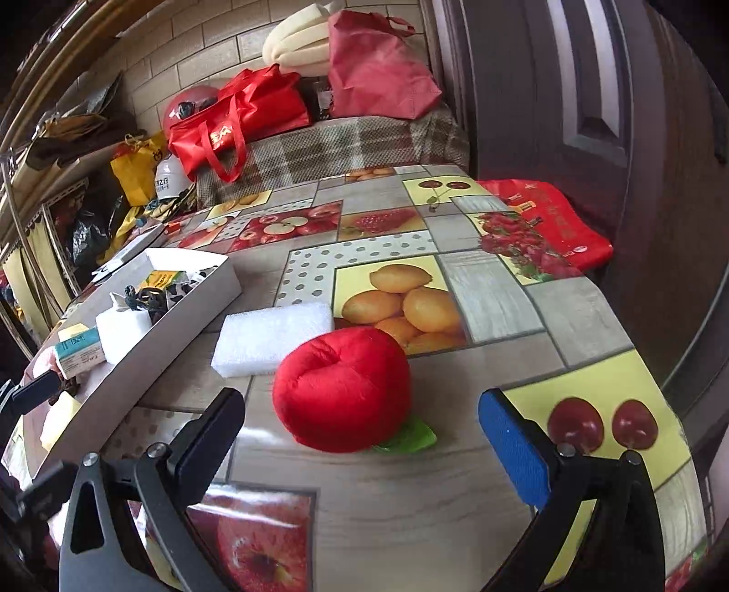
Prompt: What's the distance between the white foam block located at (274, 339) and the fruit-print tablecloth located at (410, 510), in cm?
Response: 13.4

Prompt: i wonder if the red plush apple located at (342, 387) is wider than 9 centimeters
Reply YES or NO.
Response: NO

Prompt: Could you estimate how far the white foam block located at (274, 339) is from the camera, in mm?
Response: 182

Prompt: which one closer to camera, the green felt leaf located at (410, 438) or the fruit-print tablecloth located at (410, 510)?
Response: fruit-print tablecloth

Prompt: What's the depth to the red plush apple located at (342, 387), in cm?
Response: 11.3

